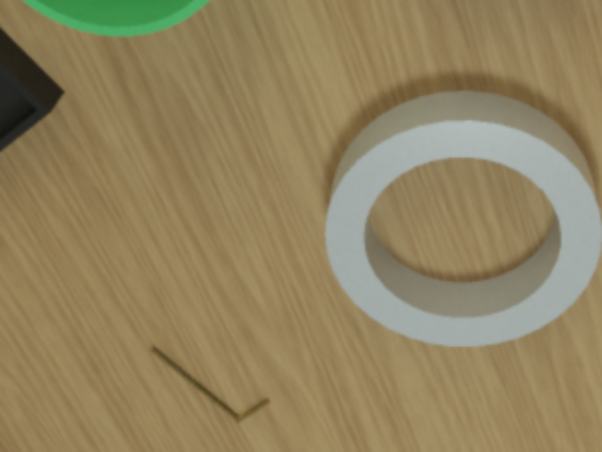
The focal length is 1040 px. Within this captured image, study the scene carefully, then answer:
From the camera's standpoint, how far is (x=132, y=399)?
0.508m

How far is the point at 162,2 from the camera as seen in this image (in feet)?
1.048

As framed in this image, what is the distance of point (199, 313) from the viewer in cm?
47.2

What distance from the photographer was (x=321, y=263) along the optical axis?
1.470 feet
